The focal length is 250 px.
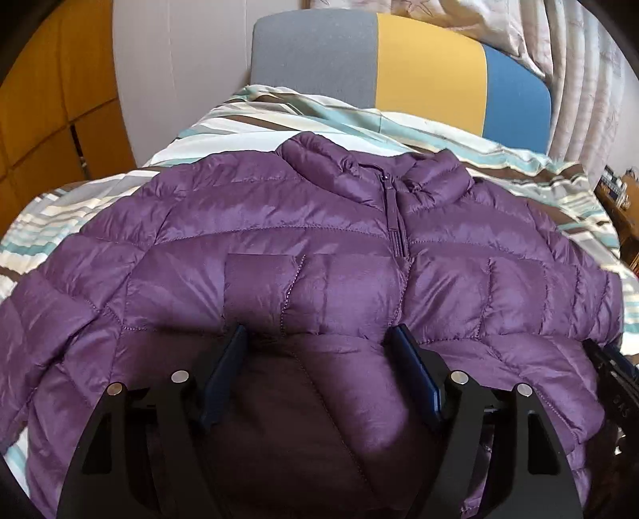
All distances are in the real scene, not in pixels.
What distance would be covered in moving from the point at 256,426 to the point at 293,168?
0.179m

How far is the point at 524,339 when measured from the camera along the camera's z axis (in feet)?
0.334

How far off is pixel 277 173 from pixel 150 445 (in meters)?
0.186

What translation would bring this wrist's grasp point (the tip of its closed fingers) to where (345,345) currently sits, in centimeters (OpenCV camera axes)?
(1.1, -0.1, -2.8)

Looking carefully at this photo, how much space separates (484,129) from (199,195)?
86.5cm

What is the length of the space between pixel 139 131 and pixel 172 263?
148.9 centimetres

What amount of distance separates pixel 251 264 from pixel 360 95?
0.692 meters

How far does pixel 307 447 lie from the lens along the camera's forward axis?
66 mm

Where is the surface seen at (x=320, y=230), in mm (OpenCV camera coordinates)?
(0, -21, 145)

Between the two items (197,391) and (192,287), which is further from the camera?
(192,287)

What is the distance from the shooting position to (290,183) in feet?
0.557

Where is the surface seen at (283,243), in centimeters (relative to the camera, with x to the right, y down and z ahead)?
(-2.0, -1.3, 13.5)

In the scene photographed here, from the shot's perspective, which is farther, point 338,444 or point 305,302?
point 305,302

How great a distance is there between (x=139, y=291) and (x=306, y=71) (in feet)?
2.409

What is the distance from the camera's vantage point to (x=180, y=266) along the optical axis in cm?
11.7

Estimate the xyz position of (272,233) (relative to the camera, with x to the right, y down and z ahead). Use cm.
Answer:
(-2.7, -1.9, 13.9)

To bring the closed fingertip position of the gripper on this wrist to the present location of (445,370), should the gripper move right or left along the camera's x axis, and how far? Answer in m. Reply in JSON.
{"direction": "right", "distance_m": 0.046}

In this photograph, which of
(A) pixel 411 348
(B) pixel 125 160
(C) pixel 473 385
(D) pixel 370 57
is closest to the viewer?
(C) pixel 473 385

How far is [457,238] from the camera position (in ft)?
0.498

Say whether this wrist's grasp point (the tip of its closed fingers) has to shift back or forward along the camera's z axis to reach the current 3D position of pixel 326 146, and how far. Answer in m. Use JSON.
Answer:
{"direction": "forward", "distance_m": 0.061}

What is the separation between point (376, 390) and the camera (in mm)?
83

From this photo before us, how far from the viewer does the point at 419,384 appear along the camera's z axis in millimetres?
75

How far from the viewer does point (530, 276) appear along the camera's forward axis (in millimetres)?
129

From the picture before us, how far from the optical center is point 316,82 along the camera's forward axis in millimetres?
567

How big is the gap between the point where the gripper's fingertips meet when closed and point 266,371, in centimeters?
4.0

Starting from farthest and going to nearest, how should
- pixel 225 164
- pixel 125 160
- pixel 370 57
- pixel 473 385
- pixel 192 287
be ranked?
1. pixel 125 160
2. pixel 370 57
3. pixel 225 164
4. pixel 192 287
5. pixel 473 385

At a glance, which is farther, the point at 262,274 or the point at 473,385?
the point at 262,274
